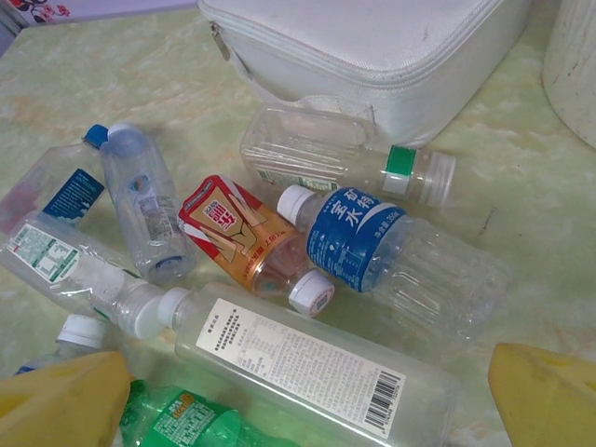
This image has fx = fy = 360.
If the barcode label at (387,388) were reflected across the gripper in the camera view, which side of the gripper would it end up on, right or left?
left
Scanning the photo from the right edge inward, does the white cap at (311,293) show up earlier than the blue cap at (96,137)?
yes
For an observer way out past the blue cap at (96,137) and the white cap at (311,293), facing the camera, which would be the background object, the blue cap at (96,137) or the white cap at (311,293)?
the white cap
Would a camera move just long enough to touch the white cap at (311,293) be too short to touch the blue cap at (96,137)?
yes
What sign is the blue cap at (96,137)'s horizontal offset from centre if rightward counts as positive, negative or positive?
negative
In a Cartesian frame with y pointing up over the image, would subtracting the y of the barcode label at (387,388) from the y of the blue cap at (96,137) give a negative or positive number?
positive
